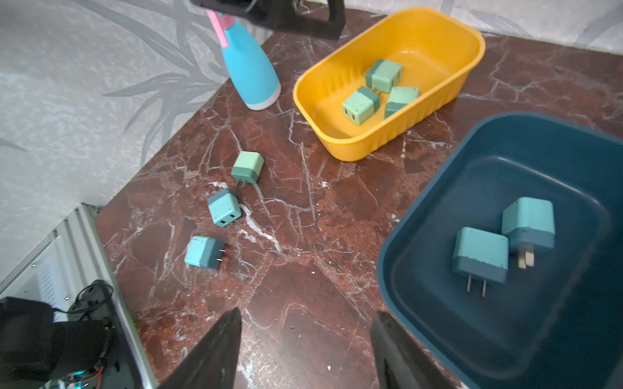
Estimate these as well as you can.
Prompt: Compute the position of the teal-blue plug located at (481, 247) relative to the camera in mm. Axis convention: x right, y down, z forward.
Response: (182, 50, 224)

